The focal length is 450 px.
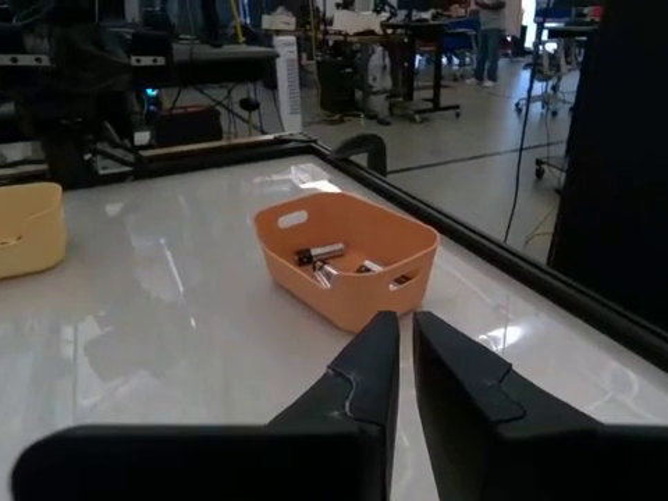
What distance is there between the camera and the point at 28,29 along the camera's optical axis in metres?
0.452

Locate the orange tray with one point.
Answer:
(348, 265)

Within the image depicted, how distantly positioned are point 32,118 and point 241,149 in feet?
0.977

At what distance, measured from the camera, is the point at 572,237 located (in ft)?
4.908

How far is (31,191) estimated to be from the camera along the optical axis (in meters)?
0.489

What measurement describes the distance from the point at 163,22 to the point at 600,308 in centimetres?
57.0

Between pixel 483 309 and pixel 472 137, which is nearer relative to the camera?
pixel 483 309

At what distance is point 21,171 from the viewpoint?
0.679 metres

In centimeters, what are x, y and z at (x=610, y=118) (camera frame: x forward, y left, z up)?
(122.9, -77.9, 37.1)

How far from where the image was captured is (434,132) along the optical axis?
439.1 centimetres

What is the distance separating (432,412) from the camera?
9.0 centimetres

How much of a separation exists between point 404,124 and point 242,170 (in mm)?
4283

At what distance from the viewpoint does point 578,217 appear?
1440 mm

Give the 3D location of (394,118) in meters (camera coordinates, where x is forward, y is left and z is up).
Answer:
(4.981, -0.675, 1.452)

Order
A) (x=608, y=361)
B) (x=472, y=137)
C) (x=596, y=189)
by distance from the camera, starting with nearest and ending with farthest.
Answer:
1. (x=608, y=361)
2. (x=596, y=189)
3. (x=472, y=137)

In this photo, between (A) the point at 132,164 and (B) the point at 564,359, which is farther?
(A) the point at 132,164

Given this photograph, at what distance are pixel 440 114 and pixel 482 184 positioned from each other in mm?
2232

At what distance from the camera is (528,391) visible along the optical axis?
65 mm
